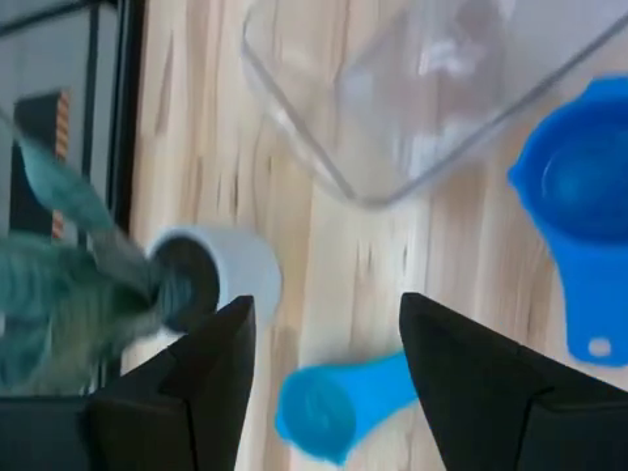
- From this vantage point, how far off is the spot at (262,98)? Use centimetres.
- 37.8 cm
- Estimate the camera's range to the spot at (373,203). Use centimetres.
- 32.8 cm
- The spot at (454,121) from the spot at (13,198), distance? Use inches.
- 99.7 in
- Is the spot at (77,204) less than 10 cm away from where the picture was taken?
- no
